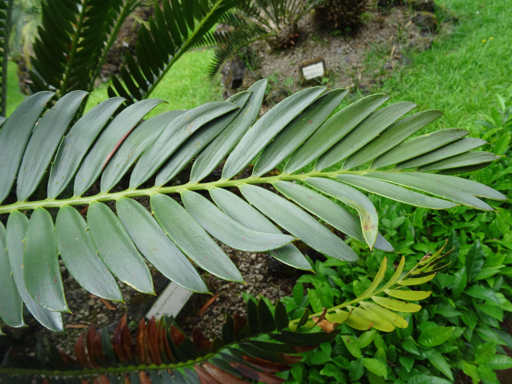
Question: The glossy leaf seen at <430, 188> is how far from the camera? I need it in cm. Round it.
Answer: 39

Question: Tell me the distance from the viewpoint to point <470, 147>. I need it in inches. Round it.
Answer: 15

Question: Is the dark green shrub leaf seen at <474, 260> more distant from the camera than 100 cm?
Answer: no

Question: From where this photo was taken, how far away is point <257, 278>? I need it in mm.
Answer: 922

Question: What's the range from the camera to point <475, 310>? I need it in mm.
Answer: 685

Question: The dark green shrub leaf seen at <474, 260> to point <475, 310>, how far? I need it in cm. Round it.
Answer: 10

